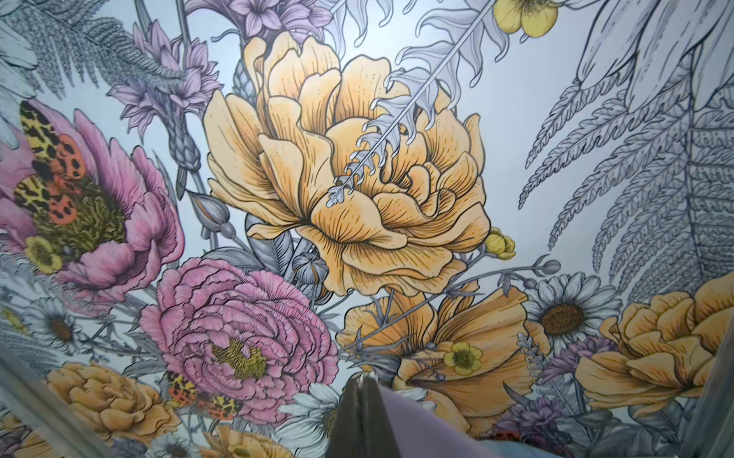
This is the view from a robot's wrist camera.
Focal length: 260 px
### So how far away from us is the surface at (664, 67) in this picture? Tell me briefly.
Around 25 cm.

### What's the z-distance of the surface at (157, 99) from the camera? Tell me briefly.
Somewhere near 30 cm.

### What distance is the surface at (145, 203) from the camera at? Answer in a sentence.
That's 35 cm.

### Can you tell how far the surface at (656, 262) is from the camera? Answer in a sentence.
It's 32 cm away.

### What's the z-distance of the surface at (186, 257) from the camera? Tell me briefly.
Depth: 38 cm.

### Depth estimate for the surface at (129, 283), please. Tell me briefly.
41 cm or so.

### how far away is the surface at (643, 398) from the camera in this shot
Answer in a sentence.
It's 40 cm away.

### Quick check: how far is the surface at (643, 398) from the surface at (145, 203)? Answer in a sentence.
It comes to 78 cm.

